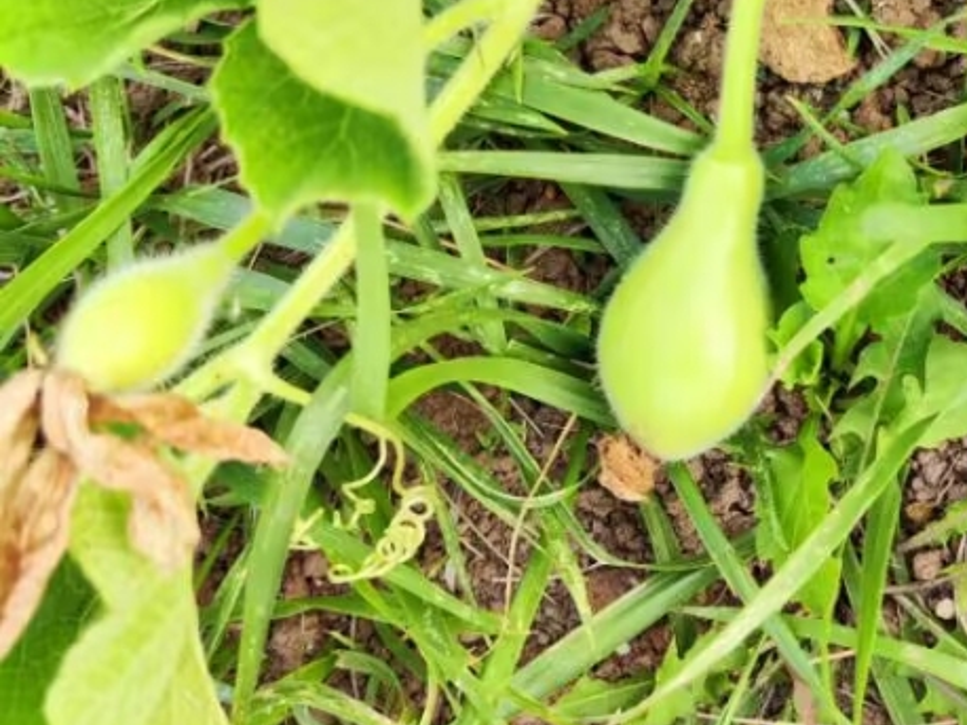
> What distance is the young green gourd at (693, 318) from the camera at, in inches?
That's 21.7 inches.
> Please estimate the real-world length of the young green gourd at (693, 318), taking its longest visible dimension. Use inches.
around 2.6 inches
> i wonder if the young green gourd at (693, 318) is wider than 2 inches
no
